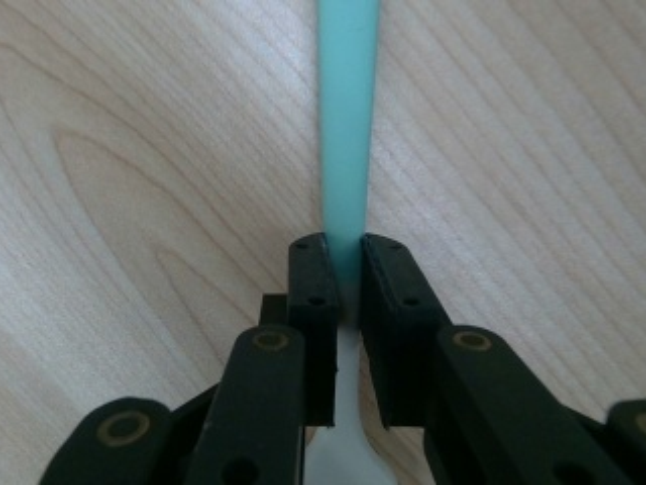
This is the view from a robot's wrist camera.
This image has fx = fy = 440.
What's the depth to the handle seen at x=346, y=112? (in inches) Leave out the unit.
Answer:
3.3
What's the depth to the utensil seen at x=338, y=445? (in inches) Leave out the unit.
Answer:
4.3
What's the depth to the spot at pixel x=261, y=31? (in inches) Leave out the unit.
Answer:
4.3
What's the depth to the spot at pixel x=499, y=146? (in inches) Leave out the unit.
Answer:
4.5
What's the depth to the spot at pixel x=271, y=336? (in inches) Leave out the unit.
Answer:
2.8
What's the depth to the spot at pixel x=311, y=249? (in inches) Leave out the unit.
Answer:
3.5
